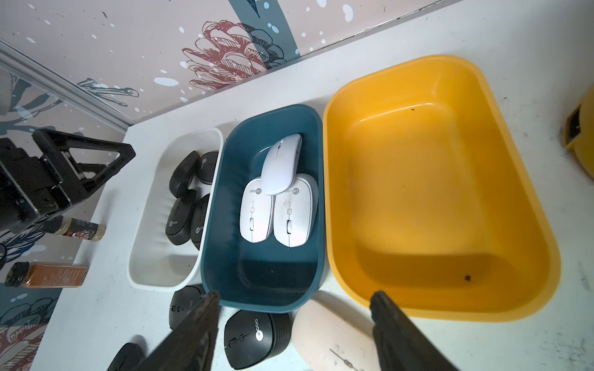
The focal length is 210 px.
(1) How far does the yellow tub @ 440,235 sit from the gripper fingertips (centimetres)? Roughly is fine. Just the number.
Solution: 21
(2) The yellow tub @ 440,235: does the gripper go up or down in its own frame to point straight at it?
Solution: down
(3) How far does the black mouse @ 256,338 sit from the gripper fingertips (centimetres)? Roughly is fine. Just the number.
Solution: 19
